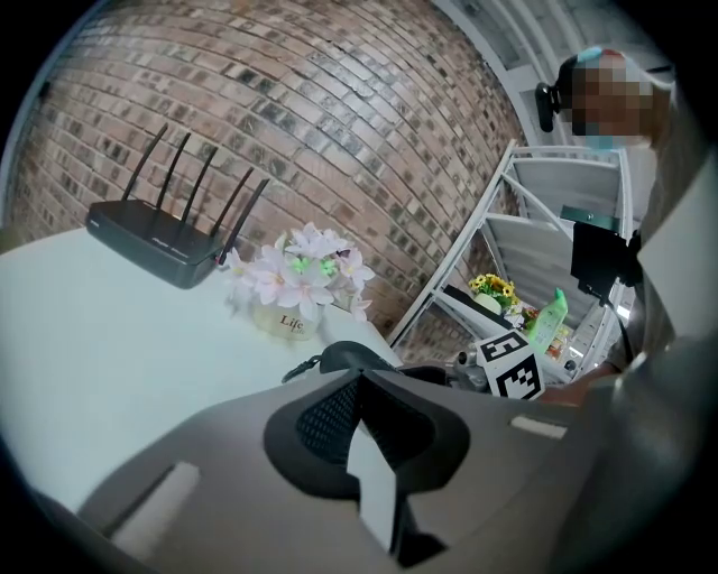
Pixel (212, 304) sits 9 inches from the camera.
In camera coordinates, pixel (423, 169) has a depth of 20 inches.
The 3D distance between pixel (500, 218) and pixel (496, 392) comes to 30 inches.
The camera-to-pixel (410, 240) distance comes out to 24 inches.
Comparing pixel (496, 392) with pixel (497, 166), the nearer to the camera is pixel (496, 392).
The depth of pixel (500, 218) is 22 inches.
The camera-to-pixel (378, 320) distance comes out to 27 inches.
